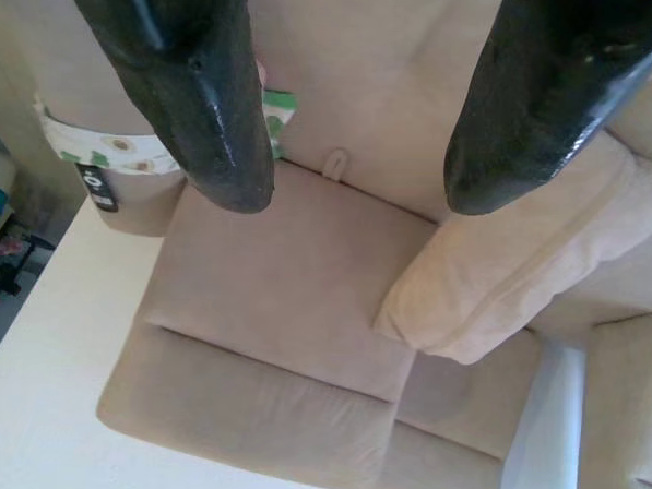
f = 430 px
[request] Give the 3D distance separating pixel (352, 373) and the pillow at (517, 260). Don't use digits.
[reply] Sixteen inches.
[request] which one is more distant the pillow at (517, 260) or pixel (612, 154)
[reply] The pillow at (517, 260).
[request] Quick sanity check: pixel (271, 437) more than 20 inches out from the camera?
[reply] Yes.
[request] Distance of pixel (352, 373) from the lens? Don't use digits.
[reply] Thirty-seven inches.
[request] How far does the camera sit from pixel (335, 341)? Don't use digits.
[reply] Thirty-six inches.
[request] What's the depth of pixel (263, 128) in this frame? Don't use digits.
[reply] Three inches.
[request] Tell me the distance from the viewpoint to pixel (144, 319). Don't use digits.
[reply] Thirty-five inches.
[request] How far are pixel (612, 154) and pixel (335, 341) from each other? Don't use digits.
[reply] Twenty-three inches.
